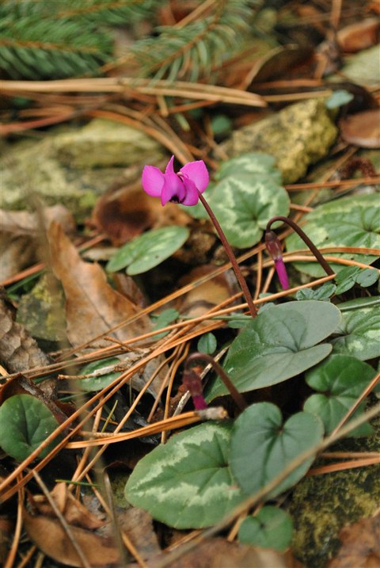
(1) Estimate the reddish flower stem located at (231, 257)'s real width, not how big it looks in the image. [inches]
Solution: 0.1 inches
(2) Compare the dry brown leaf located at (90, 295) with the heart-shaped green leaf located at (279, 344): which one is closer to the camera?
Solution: The heart-shaped green leaf is closer.
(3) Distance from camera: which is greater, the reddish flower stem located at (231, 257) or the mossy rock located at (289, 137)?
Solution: The mossy rock is deeper.
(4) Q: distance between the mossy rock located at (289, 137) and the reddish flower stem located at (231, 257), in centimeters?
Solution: Straight line: 13.5 centimeters.
